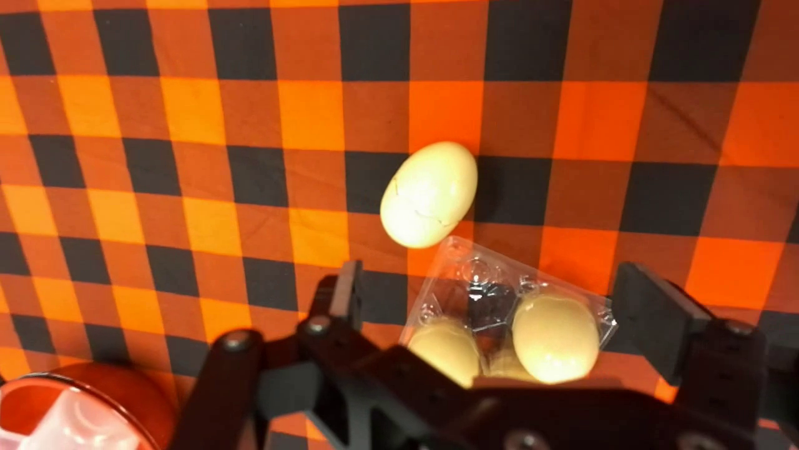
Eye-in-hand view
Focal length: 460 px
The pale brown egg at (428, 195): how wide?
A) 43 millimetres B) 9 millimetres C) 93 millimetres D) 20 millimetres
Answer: A
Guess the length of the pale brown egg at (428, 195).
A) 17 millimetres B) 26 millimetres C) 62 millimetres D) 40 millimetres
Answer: C
